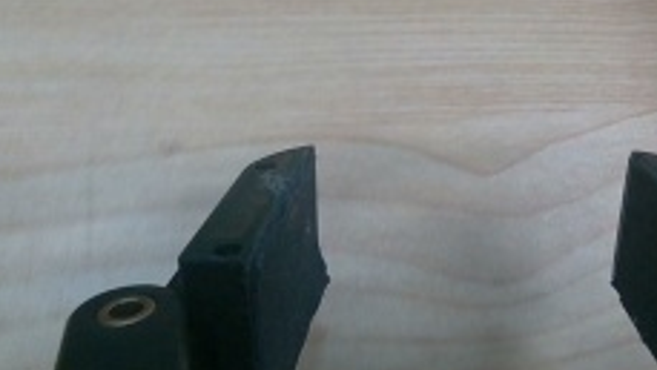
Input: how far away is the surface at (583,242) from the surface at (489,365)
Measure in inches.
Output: 1.4in.
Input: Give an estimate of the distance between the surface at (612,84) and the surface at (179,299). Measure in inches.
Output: 4.7in.
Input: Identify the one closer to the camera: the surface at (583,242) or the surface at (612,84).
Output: The surface at (583,242).
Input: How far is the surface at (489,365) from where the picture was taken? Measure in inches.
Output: 4.5in.
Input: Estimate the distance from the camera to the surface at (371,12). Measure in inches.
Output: 6.1in.
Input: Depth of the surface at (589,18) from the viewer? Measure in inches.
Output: 6.2in.
